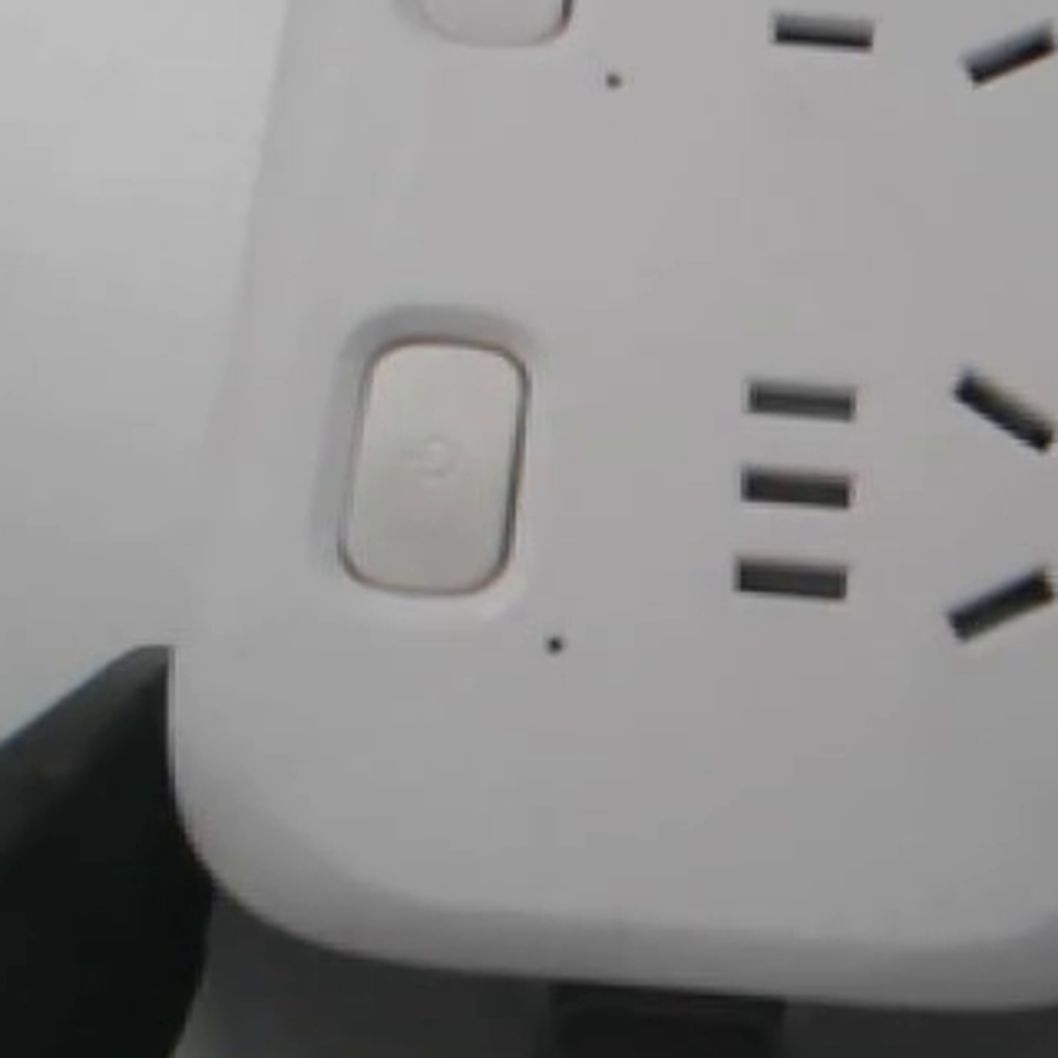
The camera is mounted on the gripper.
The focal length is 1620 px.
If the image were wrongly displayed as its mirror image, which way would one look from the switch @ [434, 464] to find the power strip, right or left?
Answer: left
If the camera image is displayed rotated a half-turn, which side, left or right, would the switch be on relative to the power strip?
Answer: right
